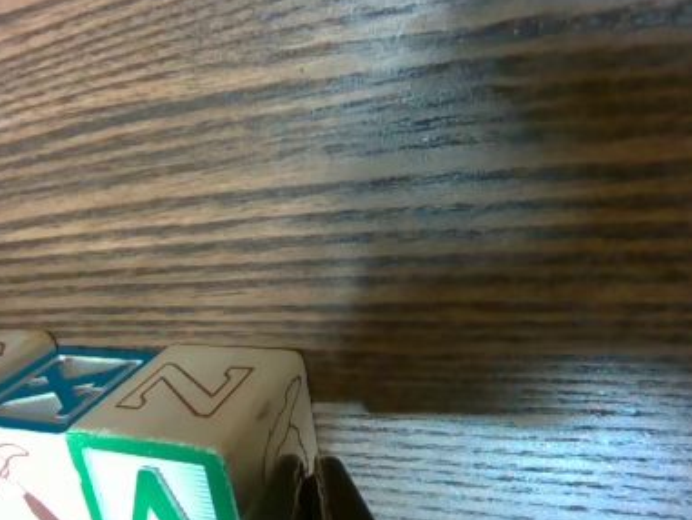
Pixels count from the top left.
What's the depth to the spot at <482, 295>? 9.4cm
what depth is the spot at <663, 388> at 9.0cm
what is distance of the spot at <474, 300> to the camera 9.4cm
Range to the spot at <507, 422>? 9.9cm
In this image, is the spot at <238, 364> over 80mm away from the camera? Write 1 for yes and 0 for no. 1
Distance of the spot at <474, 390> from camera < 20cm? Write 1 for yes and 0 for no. 1
